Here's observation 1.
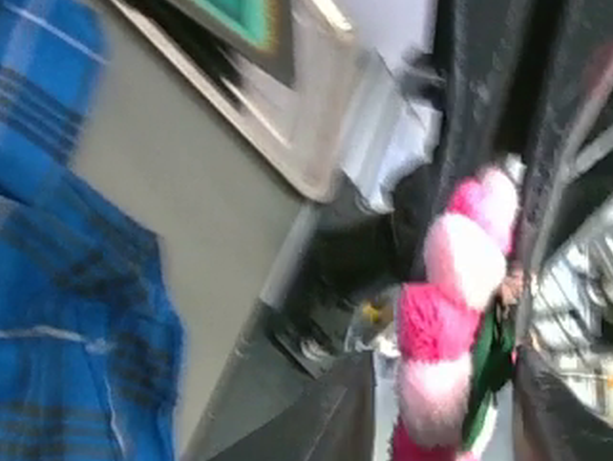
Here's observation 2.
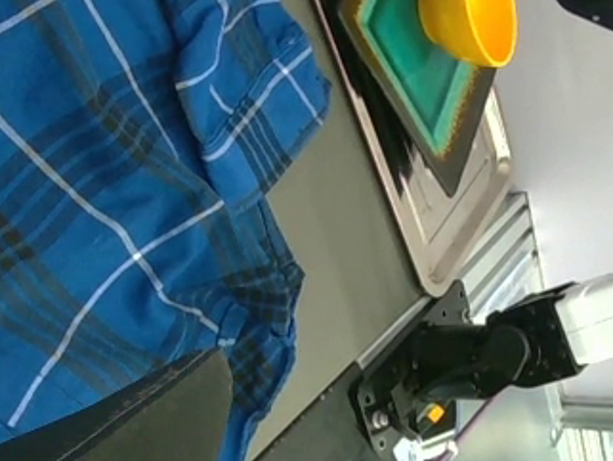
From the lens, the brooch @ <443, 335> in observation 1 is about 11.7 centimeters away.
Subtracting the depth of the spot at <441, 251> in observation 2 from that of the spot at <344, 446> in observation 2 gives -14.2 centimeters.
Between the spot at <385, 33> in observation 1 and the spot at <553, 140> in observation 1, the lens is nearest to the spot at <553, 140> in observation 1.
